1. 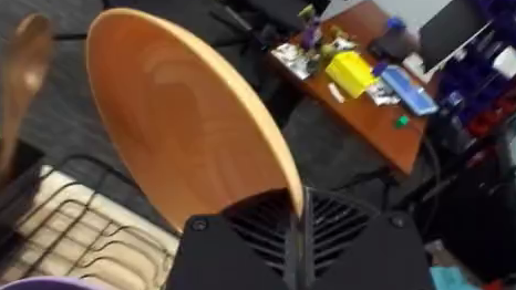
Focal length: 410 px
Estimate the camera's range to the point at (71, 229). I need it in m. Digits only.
0.56

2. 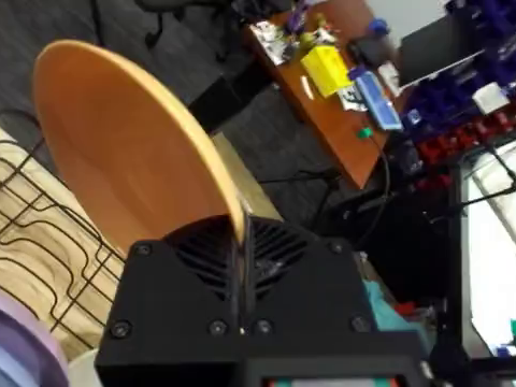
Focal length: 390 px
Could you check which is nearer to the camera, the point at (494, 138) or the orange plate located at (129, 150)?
orange plate located at (129, 150)

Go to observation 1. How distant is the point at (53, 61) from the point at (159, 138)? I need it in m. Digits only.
1.99

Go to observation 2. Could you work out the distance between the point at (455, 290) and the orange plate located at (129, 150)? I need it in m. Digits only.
1.45

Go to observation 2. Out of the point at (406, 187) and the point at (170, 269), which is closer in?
point at (170, 269)

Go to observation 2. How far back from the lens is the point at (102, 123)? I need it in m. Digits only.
0.22

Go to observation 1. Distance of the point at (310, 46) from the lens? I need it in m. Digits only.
1.46

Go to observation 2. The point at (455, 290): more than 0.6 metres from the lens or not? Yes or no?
yes

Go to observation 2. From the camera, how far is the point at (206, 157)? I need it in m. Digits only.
0.18

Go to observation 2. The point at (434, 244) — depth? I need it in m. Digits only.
2.11

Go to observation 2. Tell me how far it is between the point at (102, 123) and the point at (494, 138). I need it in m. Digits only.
2.21

